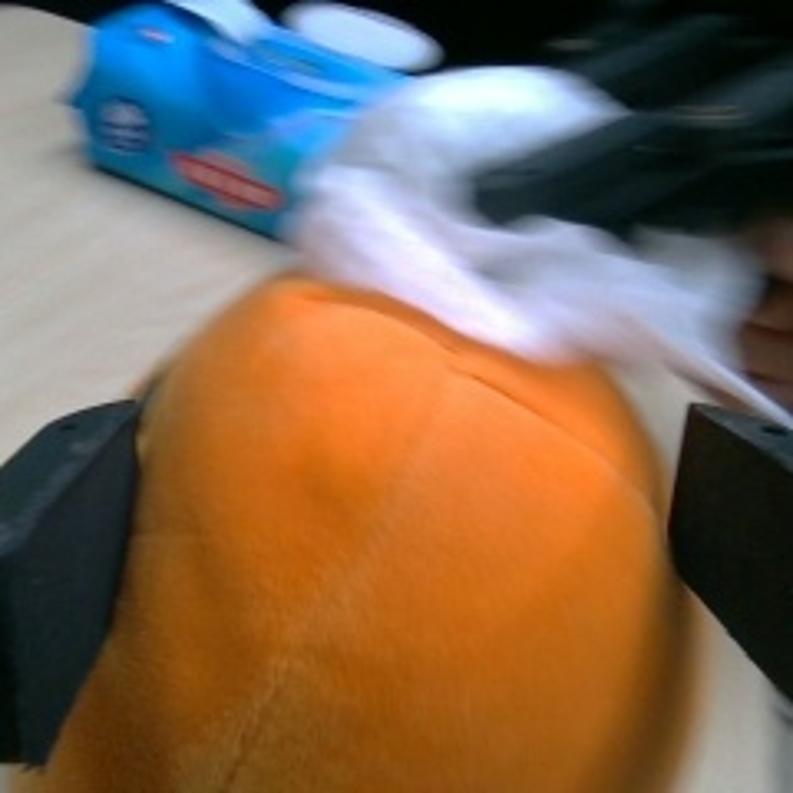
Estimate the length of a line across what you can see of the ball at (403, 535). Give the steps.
Physical span: about 6.6 cm
Edge pixels: (137, 535), (662, 535)
Span in pixels = 662 - 137 = 525 px
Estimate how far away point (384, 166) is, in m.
0.114
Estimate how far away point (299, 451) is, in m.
0.096
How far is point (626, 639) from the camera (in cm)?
8.5
